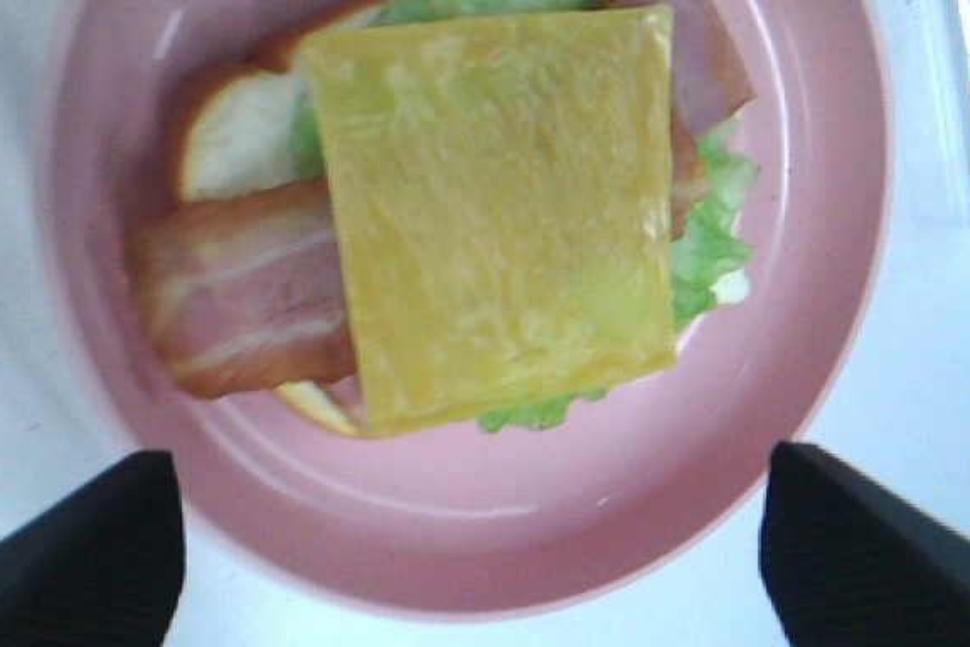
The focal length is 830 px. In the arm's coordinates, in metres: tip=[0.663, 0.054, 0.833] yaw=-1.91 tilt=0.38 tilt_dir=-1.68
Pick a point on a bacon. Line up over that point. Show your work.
Bacon: at (236, 282)
Where the gripper would land: (366, 367)
Offset right in the picture: about -0.023 m
Offset up in the picture: about 0.015 m
Picture right, in the arm's axes = (cos(yaw), sin(yaw)) = (cos(-1.91), sin(-1.91)) = (-0.333, -0.943)
Picture up, in the arm's axes = (-sin(yaw), cos(yaw)) = (0.943, -0.333)
Move = offset right * picture right + offset up * picture up = -0.023 * (-0.333, -0.943) + 0.015 * (0.943, -0.333) = (0.022, 0.017) m
New position = tip + move = (0.663, 0.054) + (0.022, 0.017) = (0.685, 0.071) m
Length of the move = sqrt(0.022^2 + 0.017^2) = 0.028 m
Already lined up (within 0.02 m)? 0.028 >= 0.02, so no
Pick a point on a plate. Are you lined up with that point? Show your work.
Plate: at (458, 521)
Where the gripper would land: (366, 367)
Offset right in the picture: about 0.033 m
Offset up in the picture: about -0.060 m
Picture right, in the arm's axes = (cos(yaw), sin(yaw)) = (cos(-1.91), sin(-1.91)) = (-0.333, -0.943)
Picture up, in the arm's axes = (-sin(yaw), cos(yaw)) = (0.943, -0.333)
Move = offset right * picture right + offset up * picture up = 0.033 * (-0.333, -0.943) + (-0.060) * (0.943, -0.333) = (-0.068, -0.011) m
New position = tip + move = (0.663, 0.054) + (-0.068, -0.011) = (0.595, 0.043) m
Length of the move = sqrt((-0.068)^2 + (-0.011)^2) = 0.069 m
Lined up (within 0.02 m)? 0.069 >= 0.02, so no
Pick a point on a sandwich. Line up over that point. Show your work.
Sandwich: at (458, 196)
Where the gripper would land: (366, 367)
Offset right in the picture: about 0.019 m
Offset up in the picture: about 0.035 m
Picture right, in the arm's axes = (cos(yaw), sin(yaw)) = (cos(-1.91), sin(-1.91)) = (-0.333, -0.943)
Picture up, in the arm's axes = (-sin(yaw), cos(yaw)) = (0.943, -0.333)
Move = offset right * picture right + offset up * picture up = 0.019 * (-0.333, -0.943) + 0.035 * (0.943, -0.333) = (0.027, -0.030) m
New position = tip + move = (0.663, 0.054) + (0.027, -0.030) = (0.690, 0.024) m
Length of the move = sqrt(0.027^2 + (-0.030)^2) = 0.040 m
Already lined up (within 0.02 m)? 0.040 >= 0.02, so no
